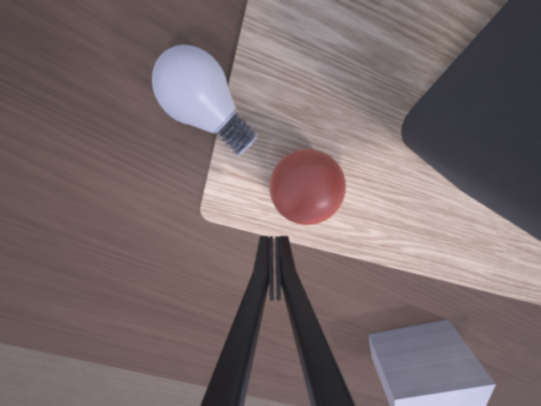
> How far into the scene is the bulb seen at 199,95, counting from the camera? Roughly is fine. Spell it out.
ten centimetres
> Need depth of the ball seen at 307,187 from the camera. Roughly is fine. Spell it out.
eleven centimetres
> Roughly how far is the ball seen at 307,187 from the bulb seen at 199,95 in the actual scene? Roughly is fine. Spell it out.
six centimetres
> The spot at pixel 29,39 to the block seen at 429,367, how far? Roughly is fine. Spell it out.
thirty-seven centimetres
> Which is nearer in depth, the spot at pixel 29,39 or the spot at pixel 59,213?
the spot at pixel 29,39
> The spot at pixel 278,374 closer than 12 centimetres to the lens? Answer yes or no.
no
